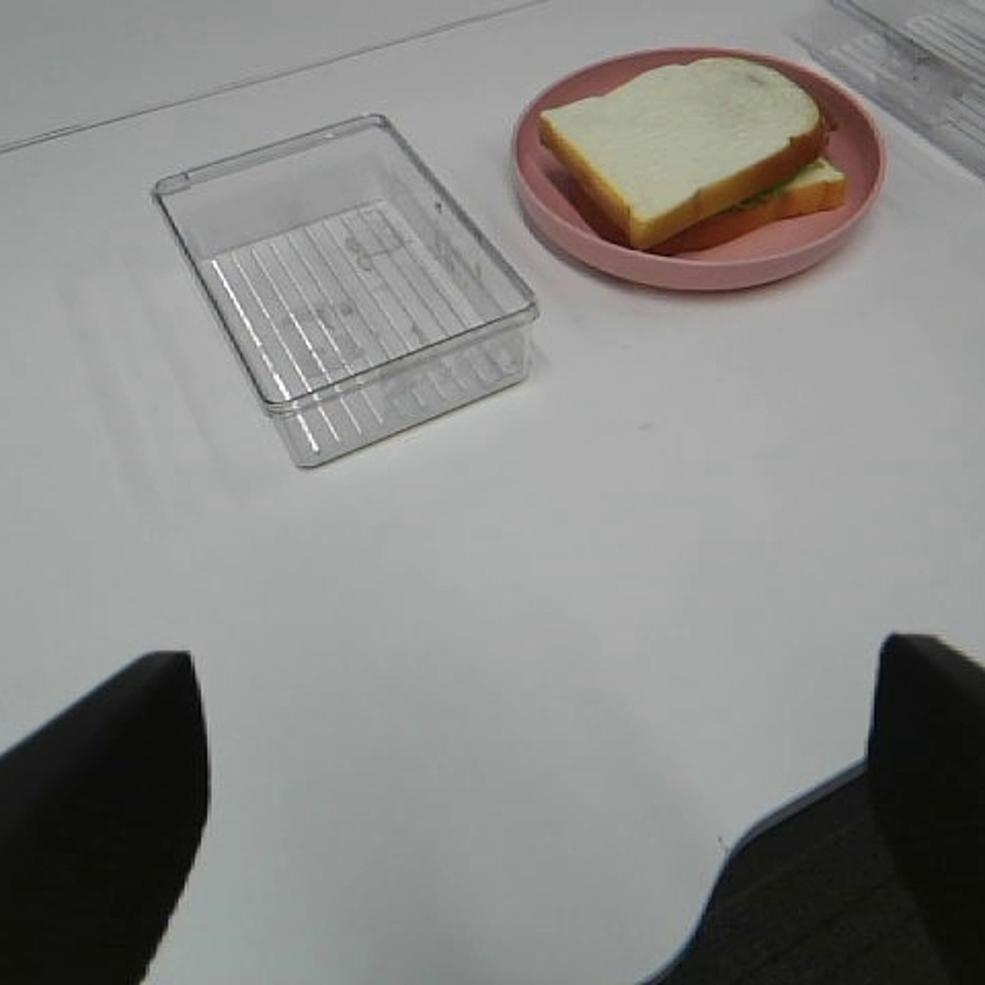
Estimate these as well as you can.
In order to be centred horizontally, the pink plate seen at (784,247) would have to be shifted to the left.
The direction the sandwich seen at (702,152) must move sideways to be horizontally centred in the image is left.
